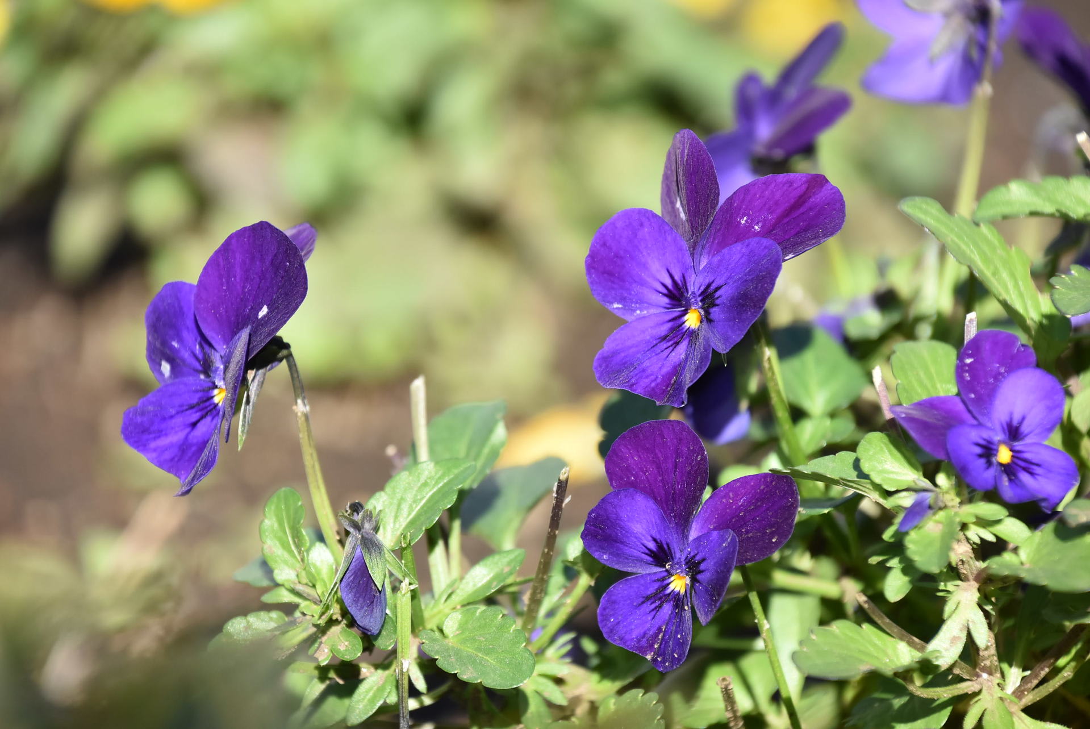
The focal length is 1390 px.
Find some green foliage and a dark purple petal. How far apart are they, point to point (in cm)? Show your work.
Green foliage: at (481, 648), depth ≈ 23.6 cm
Dark purple petal: at (777, 215), depth ≈ 23.4 cm
Difference across the image ≈ 8.8 cm
Depth difference = 23.6 - 23.4 = 0.2 cm
Distance = √(difference across the image² + depth difference²) = √(8.8² + 0.2²) = 8.8 cm
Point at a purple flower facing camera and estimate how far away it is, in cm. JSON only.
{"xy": [676, 536], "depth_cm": 24.2}
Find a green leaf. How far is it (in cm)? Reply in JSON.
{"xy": [852, 652], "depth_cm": 23.1}
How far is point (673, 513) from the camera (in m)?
0.241
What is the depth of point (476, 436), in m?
0.291
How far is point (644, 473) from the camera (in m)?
0.239
